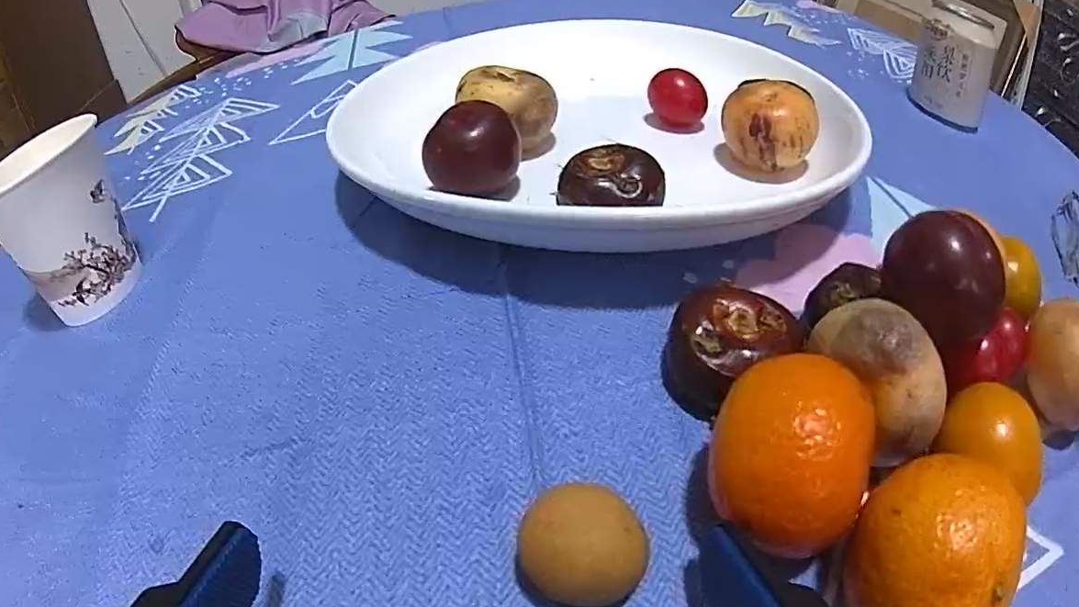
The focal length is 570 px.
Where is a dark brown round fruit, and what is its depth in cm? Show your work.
Pixel: (474, 149)
Edge pixels: (422, 148), (521, 148)
Apparent span = 521 - 422 = 99 px
Actual span ≈ 3.7 cm
Distance from the camera = focal length × actual span / apparent span = 570 × 3.7 / 99 = 21.3 cm
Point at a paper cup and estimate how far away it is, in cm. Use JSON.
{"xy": [45, 202], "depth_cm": 17.5}
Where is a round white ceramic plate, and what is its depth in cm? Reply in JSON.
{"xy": [601, 65], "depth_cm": 31.0}
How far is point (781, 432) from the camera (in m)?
0.100
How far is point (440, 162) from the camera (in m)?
0.200
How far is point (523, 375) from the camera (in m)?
0.166
